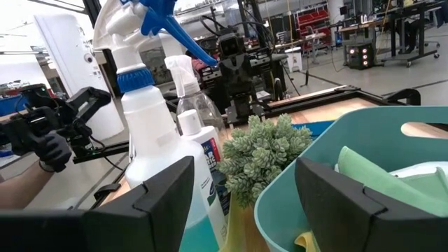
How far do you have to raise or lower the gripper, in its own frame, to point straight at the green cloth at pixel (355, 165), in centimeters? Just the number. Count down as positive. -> +6.3
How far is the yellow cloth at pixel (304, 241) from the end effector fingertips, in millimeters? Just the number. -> 171
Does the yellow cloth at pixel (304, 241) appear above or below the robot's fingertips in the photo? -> below
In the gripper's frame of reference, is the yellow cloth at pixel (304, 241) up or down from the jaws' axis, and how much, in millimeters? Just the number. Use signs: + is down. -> +133
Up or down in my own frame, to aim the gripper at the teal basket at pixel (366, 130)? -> down
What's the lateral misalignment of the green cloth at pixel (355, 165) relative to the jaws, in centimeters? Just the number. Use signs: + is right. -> +12.4
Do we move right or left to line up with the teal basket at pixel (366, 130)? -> right
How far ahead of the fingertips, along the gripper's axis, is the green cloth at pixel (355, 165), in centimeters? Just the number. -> 10.9
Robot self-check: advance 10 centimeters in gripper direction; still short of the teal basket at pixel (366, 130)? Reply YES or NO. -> YES
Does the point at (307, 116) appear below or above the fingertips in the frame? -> above
